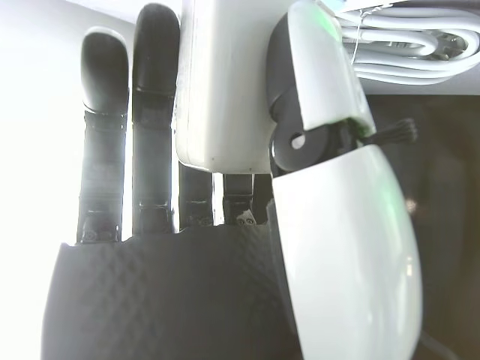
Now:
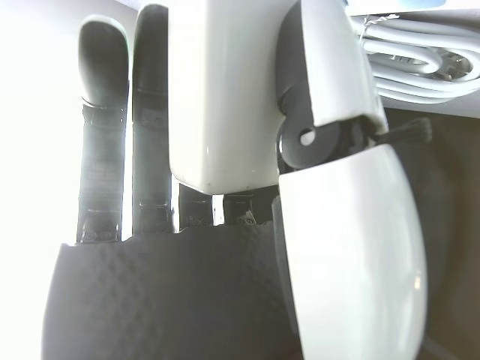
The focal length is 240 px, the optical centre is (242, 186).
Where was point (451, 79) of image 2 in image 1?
[448, 58]
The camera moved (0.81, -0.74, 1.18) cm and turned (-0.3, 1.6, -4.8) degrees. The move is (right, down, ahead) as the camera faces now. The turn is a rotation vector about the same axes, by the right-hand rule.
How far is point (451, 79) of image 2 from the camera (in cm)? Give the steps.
In image 1: (448, 58)
Lens distortion: too large to triangulate
Depth by eye ~ 17.5 cm
